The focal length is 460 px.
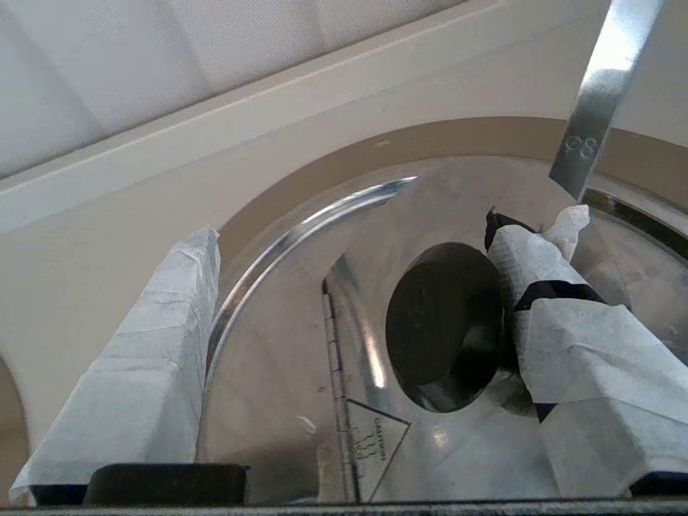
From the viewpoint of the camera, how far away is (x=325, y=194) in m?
0.22

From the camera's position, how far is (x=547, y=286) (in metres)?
0.10

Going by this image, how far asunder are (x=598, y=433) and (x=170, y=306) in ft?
0.25

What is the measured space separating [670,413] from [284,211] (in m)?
0.17

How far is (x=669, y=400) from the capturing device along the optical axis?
7.0 cm

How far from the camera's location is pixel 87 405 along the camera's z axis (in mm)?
66

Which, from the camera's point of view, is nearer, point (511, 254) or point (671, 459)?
point (671, 459)

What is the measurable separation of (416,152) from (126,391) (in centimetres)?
18.6

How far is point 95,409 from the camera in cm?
6.6

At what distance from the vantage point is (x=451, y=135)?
0.23 meters

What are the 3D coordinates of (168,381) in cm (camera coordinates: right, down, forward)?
(-2.8, 2.0, 7.2)

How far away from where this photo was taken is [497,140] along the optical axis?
0.22 metres

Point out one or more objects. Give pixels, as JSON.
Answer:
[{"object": "ladle handle", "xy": [598, 93]}, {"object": "black knob", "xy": [445, 326]}]

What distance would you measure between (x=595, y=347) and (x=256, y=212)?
0.16m

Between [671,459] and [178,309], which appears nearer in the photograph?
[671,459]

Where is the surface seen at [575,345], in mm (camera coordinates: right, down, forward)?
(39, 15, 81)

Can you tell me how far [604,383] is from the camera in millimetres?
73
